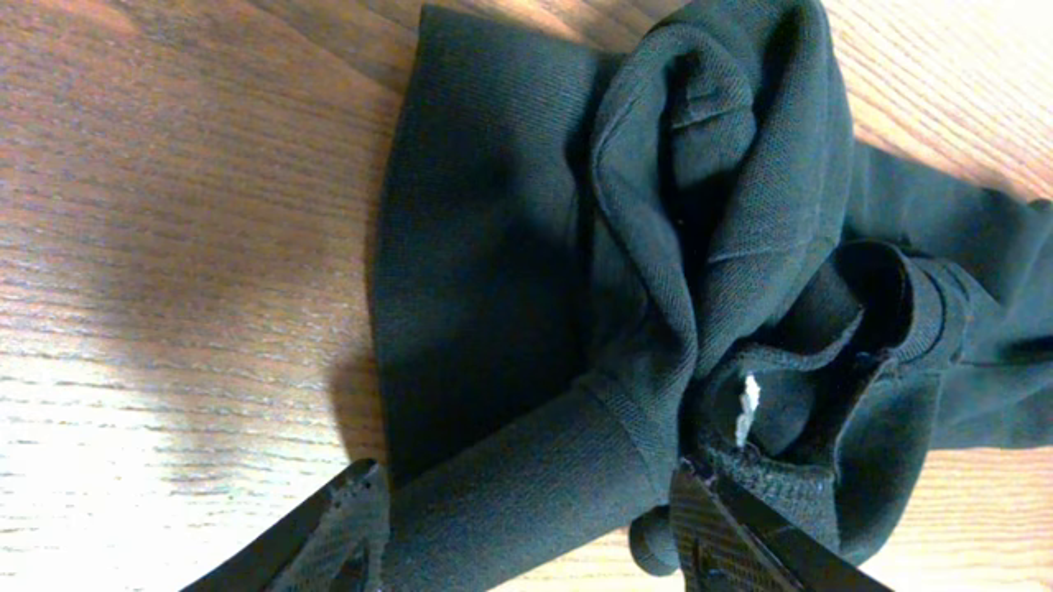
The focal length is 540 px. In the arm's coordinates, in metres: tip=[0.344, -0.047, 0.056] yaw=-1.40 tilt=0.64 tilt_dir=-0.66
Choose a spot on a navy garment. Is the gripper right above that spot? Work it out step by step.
Navy garment: at (655, 244)
Going straight down, the gripper lands at: (421, 407)
Offset right in the image ~ 0.048 m
Offset up in the image ~ 0.045 m
Image right, in the arm's axes = (cos(yaw), sin(yaw)) = (cos(-1.40), sin(-1.40)) = (0.170, -0.985)
Image up, in the arm's axes = (-sin(yaw), cos(yaw)) = (0.985, 0.170)
Move = offset right * image right + offset up * image up = 0.048 * (0.170, -0.985) + 0.045 * (0.985, 0.170) = (0.052, -0.040) m
Goal = tip + move = (0.344, -0.047) + (0.052, -0.040) = (0.396, -0.087) m
Distance to move = sqrt(0.052**2 + (-0.040)**2) = 0.066 m
Lined up (within 0.02 m)? 0.066 >= 0.02, so no
